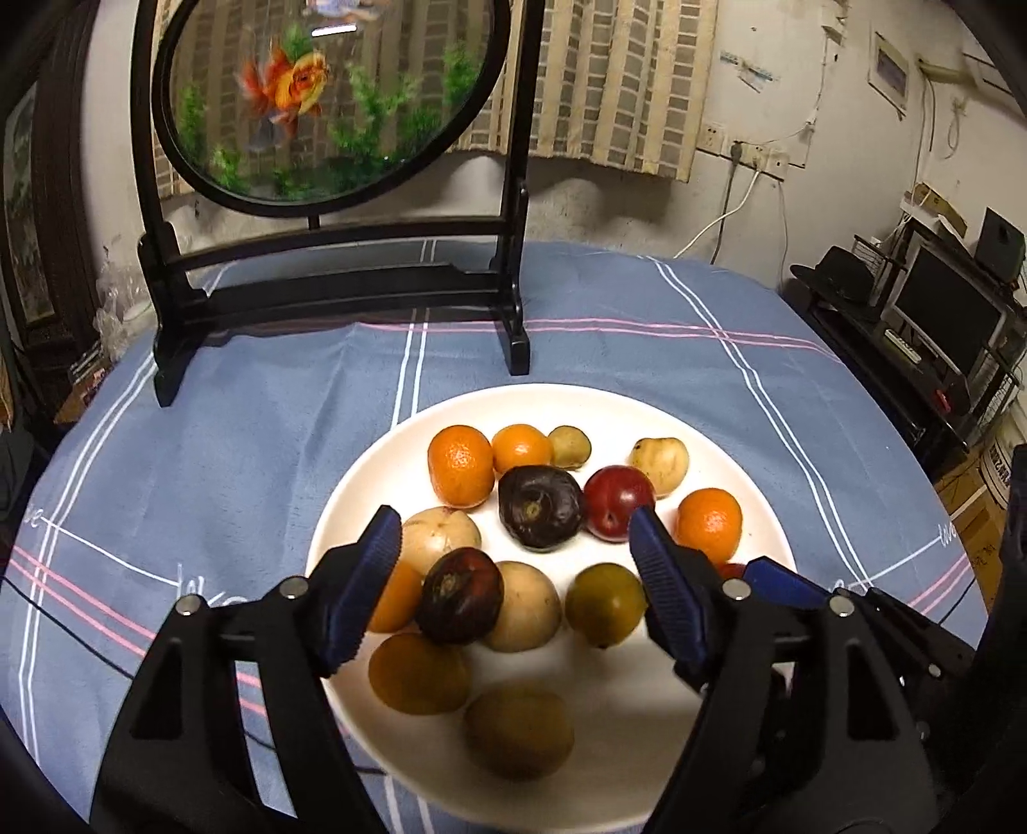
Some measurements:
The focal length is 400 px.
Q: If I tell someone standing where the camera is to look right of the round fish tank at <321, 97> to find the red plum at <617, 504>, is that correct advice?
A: yes
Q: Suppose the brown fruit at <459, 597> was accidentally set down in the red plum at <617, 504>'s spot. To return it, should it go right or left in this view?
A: left
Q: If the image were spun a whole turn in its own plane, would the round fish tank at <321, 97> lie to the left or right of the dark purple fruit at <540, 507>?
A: left
